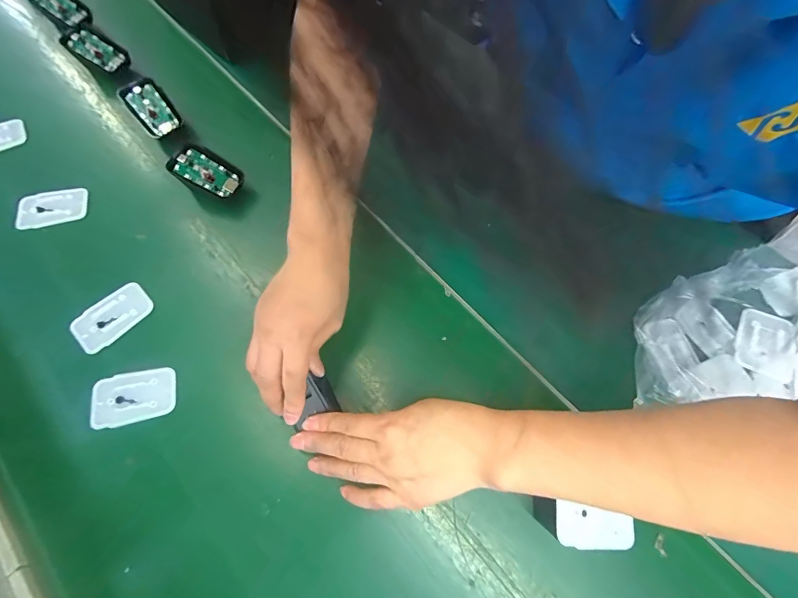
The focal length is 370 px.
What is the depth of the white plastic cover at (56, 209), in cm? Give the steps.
Endpoints: (15, 215), (88, 203)
Real size: about 8.0 cm
Size in pixels = sqrt((88 - 15)^2 + (215 - 203)^2) = 74 px
Distance from the camera = focal length * real size / size in pixels = 370 * 8.0 / 74 = 40.0 cm
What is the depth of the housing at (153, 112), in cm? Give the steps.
Endpoints: (132, 82), (172, 132)
Real size: about 7.6 cm
Size in pixels = sqrt((172 - 132)^2 + (132 - 82)^2) = 64 px
Distance from the camera = focal length * real size / size in pixels = 370 * 7.6 / 64 = 43.9 cm
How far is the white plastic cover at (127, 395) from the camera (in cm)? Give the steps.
Endpoints: (90, 405), (176, 392)
Real size: about 7.8 cm
Size in pixels = sqrt((176 - 90)^2 + (405 - 392)^2) = 87 px
Distance from the camera = focal length * real size / size in pixels = 370 * 7.8 / 87 = 33.2 cm
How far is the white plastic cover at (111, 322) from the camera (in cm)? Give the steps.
Endpoints: (78, 343), (145, 292)
Real size: about 8.2 cm
Size in pixels = sqrt((145 - 78)^2 + (343 - 292)^2) = 84 px
Distance from the camera = focal length * real size / size in pixels = 370 * 8.2 / 84 = 36.1 cm
